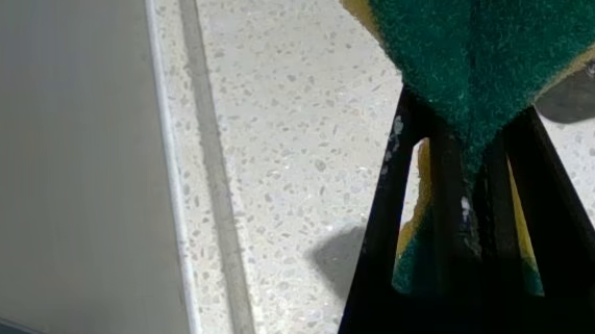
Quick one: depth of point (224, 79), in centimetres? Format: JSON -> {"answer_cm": 35.6}
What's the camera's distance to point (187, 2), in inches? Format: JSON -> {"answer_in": 14.8}
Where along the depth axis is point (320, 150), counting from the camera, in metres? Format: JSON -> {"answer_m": 0.332}
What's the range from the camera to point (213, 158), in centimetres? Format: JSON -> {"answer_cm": 33.7}
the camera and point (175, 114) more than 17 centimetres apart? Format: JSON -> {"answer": true}
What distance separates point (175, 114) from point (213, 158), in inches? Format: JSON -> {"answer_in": 1.2}
